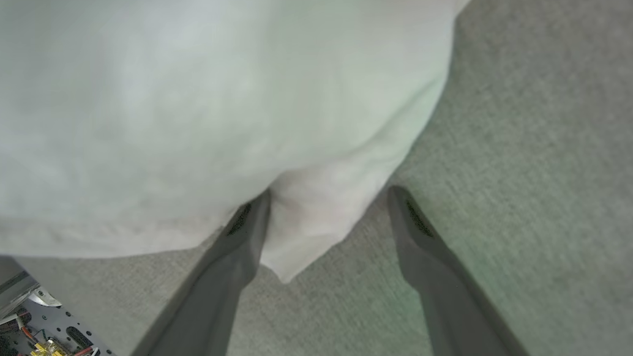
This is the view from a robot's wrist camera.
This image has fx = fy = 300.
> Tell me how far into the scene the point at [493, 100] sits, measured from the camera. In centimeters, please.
I'd say 8 centimeters.
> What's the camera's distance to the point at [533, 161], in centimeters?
The point at [533, 161] sits about 8 centimeters away.
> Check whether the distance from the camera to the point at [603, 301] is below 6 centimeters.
Nope
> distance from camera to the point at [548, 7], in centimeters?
6 centimeters from the camera.
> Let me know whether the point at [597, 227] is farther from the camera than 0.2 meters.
Nope
